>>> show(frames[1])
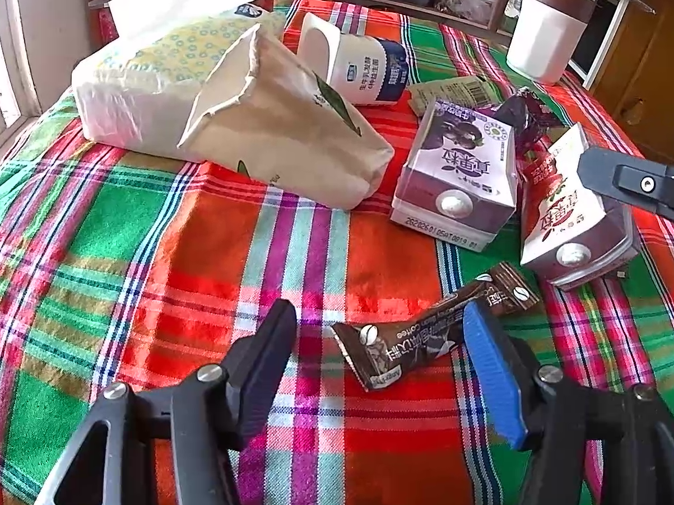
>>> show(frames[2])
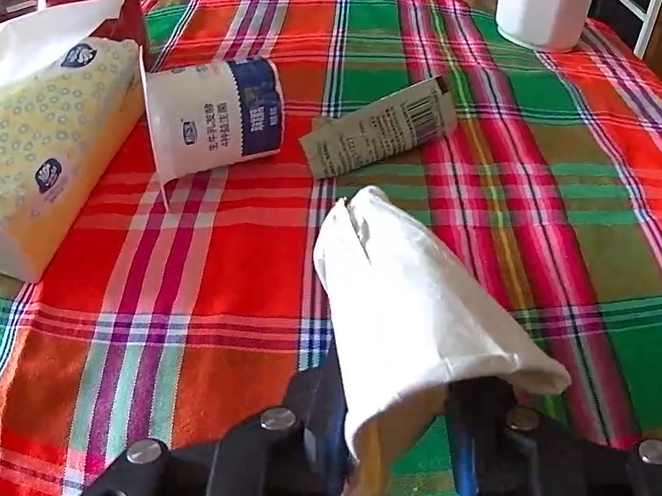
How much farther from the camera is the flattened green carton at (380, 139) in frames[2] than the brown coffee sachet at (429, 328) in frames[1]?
3.4 inches

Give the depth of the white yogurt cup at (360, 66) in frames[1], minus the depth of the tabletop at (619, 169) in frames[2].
-1.4 inches

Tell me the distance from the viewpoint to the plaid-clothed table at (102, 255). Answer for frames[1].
4.5 inches

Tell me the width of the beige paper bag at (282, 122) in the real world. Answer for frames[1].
1.9 inches

